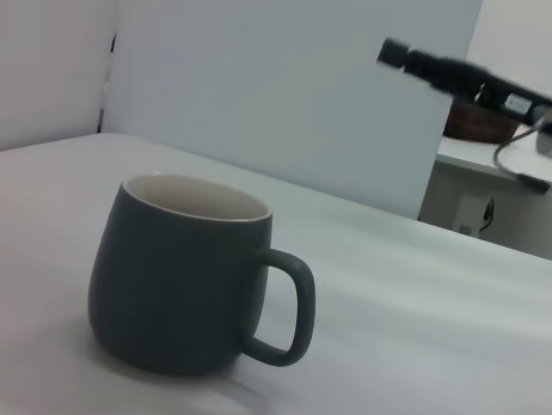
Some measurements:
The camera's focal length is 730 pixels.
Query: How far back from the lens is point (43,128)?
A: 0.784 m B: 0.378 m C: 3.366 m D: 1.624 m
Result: A
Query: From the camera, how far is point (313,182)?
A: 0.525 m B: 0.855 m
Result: B
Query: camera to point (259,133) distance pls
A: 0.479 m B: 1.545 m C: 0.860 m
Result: C
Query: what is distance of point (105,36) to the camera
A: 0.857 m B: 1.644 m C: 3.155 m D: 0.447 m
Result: A
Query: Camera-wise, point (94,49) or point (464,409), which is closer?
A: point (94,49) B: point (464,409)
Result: B
